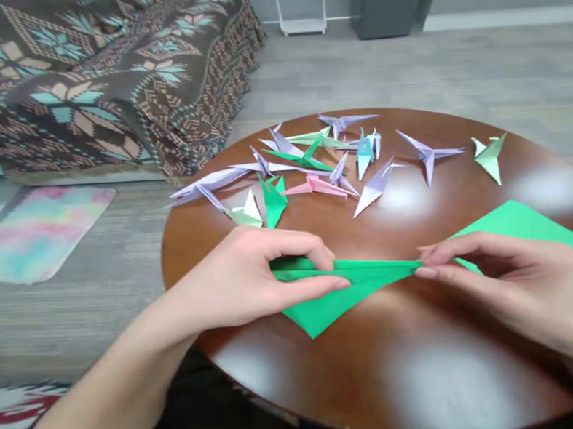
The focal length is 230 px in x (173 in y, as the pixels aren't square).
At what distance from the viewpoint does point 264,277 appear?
14.9 centimetres

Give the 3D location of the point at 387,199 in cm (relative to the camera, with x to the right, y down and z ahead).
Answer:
(53.3, -11.0, 114.6)

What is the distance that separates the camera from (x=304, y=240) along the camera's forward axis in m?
0.157

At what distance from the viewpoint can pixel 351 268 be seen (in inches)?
6.80

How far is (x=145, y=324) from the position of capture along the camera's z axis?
6.29 inches

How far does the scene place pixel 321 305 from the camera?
0.610ft

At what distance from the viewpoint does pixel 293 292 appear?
0.147 m

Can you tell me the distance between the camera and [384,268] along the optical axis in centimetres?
16.8

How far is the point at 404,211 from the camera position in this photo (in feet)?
3.819

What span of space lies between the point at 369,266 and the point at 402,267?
0.088 ft

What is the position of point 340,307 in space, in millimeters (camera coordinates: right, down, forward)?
(46, 107, 185)

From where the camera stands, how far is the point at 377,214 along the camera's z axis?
1181 mm

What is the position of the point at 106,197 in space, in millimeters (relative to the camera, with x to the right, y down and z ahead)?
(-923, -112, 1416)

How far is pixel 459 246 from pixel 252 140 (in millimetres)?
398

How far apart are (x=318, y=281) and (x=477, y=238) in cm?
11.9
